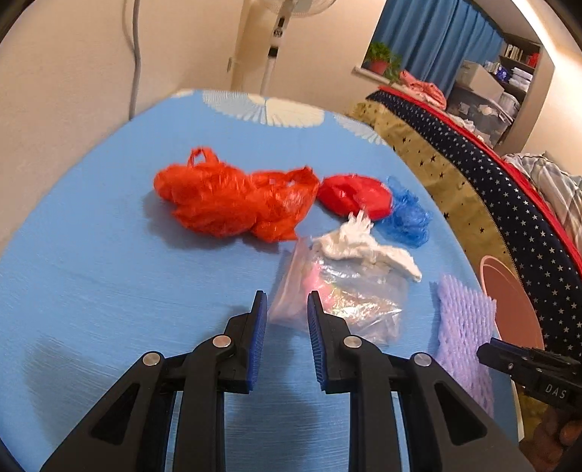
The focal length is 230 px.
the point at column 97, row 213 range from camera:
14.1 cm.
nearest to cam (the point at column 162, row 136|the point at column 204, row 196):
The point at column 204, row 196.
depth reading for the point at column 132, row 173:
18.4 cm.
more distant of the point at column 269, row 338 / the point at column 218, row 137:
The point at column 218, row 137.
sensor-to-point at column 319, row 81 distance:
127.9 cm.
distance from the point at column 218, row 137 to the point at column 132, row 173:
13.1 cm.
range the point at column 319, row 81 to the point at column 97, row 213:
155.1 cm.
